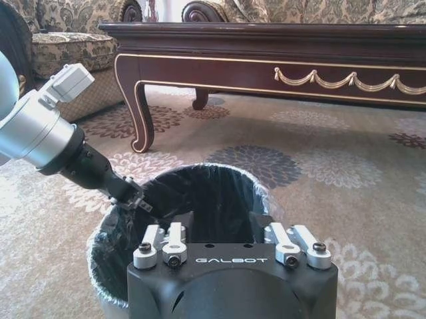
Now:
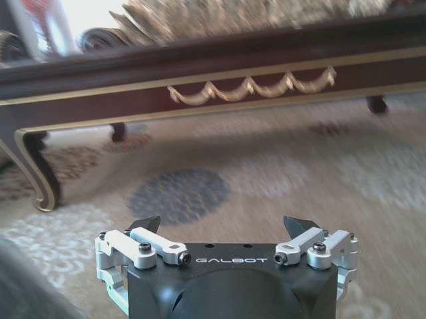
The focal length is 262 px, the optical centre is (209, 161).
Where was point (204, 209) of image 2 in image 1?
[274, 181]
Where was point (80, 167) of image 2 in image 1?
[164, 123]
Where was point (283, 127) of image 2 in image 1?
[361, 129]
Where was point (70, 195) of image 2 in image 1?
[156, 144]
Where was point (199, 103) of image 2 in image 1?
[296, 84]
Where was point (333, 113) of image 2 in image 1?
[422, 127]
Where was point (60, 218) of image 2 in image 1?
[149, 160]
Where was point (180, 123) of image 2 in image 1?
[256, 104]
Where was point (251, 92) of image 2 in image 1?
[350, 83]
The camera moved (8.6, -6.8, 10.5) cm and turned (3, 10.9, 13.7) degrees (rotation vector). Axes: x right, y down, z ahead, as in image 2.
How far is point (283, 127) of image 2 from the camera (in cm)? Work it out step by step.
Match in image 1: (361, 129)
Lens distortion: small
Corrected for the turn = (361, 129) rotated by (-3, -10.9, -13.7) degrees = (291, 118)
Parallax in y = 118 − 127 = -9 px, too small to triangulate
Estimated depth ≈ 144.9 cm
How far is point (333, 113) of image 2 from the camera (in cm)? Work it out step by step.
Match in image 1: (422, 127)
Lens distortion: small
Corrected for the turn = (422, 127) rotated by (-3, -10.9, -13.7) degrees = (338, 106)
Parallax in y = 106 − 113 = -7 px, too small to triangulate
Estimated depth ≈ 155.5 cm
